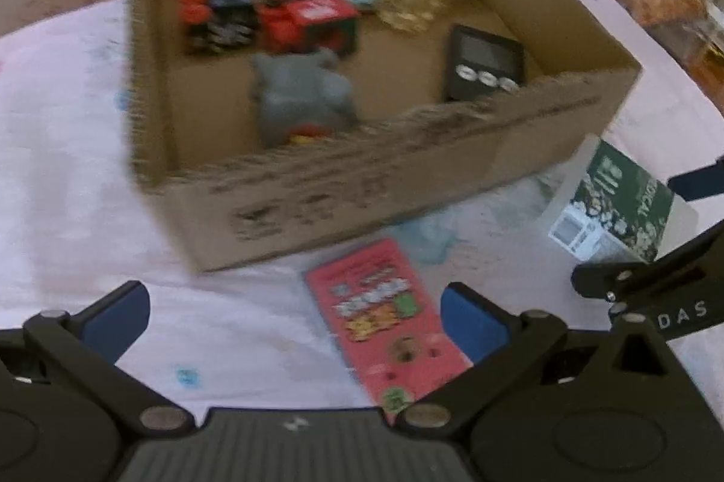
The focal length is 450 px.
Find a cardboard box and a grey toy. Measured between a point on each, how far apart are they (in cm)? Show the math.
Cardboard box: at (235, 202), depth ≈ 16.0 cm
Grey toy: at (301, 100), depth ≈ 16.9 cm
Difference across the image ≈ 4.6 cm
Depth difference = 16.9 − 16.0 = 0.9 cm
Distance = √(difference across the image² + depth difference²) = √(4.6² + 0.9²) = 4.7 cm
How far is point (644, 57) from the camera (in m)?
0.305
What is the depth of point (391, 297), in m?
0.189
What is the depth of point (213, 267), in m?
0.199
